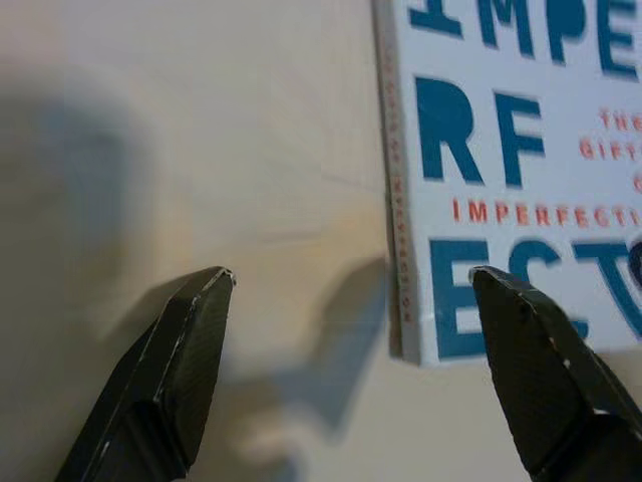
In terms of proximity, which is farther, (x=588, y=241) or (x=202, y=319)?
(x=588, y=241)

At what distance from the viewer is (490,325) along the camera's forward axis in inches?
3.80

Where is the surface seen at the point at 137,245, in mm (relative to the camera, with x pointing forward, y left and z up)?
(102, 47, -1)

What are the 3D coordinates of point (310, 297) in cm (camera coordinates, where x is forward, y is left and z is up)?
(12.2, 0.4, -1.6)

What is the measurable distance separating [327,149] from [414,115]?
0.030 m

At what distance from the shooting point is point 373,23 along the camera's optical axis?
139 millimetres

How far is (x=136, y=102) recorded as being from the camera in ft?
0.346

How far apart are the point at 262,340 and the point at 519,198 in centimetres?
9.8

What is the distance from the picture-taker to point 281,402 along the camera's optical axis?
117 mm

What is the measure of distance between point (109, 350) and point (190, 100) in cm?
6.8

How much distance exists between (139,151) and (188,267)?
0.106ft

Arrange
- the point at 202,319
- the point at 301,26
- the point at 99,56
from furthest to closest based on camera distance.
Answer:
the point at 301,26 → the point at 99,56 → the point at 202,319

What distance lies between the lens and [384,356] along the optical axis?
12.9 cm

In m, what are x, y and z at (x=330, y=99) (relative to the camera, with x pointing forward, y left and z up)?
(0.130, -0.002, 0.046)

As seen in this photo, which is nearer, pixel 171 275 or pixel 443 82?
pixel 171 275

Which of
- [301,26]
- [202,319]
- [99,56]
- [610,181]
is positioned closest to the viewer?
[202,319]

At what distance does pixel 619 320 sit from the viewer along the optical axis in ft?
0.485

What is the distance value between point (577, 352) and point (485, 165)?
8.0cm

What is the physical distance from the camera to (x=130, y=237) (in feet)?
0.334

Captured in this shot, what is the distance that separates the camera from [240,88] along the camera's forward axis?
0.387 ft

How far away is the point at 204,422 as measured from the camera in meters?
0.084

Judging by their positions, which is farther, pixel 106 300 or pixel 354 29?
pixel 354 29

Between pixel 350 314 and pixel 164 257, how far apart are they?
2.25 inches
